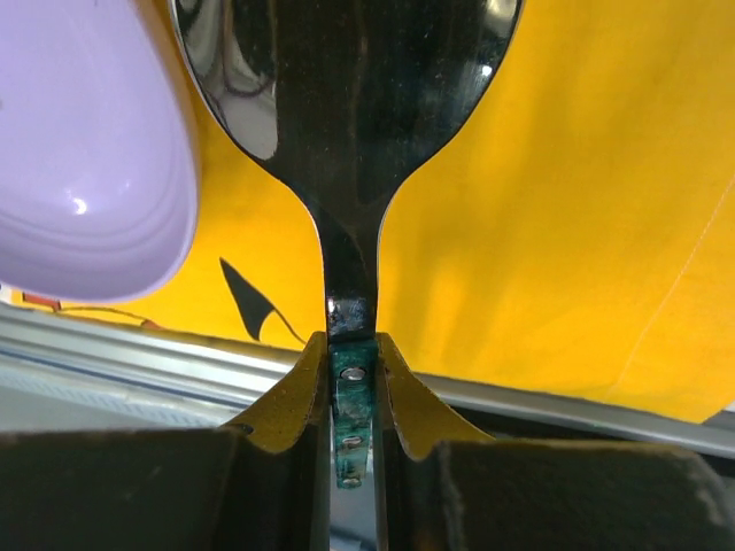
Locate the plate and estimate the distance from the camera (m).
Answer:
[82, 150], 0.168 m

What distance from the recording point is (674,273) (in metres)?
0.148

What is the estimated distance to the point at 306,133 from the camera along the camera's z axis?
3.50 inches

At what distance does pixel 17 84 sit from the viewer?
0.153 m

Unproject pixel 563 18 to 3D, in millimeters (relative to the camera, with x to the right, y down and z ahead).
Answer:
(46, -61, 104)

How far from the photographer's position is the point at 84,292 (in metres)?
0.200

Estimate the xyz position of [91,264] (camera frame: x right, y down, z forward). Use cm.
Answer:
(-12.4, -0.7, 20.0)

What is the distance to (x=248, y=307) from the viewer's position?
0.222m

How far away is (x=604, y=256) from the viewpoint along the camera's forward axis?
150 millimetres

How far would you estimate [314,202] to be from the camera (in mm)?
99

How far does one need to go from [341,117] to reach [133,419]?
0.394 meters

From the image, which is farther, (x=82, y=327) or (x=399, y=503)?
(x=82, y=327)

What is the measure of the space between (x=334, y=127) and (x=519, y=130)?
62 millimetres

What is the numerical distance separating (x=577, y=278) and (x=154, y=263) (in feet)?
0.523

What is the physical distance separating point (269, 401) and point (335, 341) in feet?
0.112

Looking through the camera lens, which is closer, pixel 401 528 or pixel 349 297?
pixel 401 528

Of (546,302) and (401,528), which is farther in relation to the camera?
(546,302)

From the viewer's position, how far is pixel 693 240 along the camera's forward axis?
137 millimetres

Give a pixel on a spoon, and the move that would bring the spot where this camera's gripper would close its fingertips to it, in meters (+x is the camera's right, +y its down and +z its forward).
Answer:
(350, 116), offset (0.000, -0.052, -0.062)
